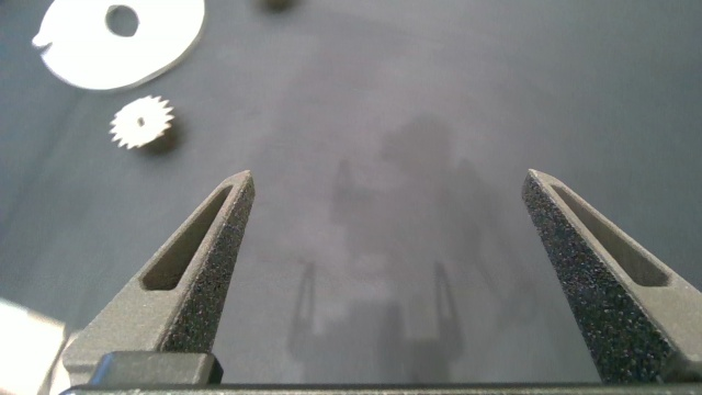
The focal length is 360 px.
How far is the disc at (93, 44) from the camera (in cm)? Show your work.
True size ≈ 15.4 cm
Opposite edges: (32, 44), (192, 44)
Apparent size = 192 - 32 = 160 px
Distance = focal length * true size / apparent size = 360 * 15.4 / 160 = 34.6 cm
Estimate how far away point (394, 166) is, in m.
0.30
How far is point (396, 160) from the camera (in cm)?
30.1
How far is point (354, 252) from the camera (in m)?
0.28
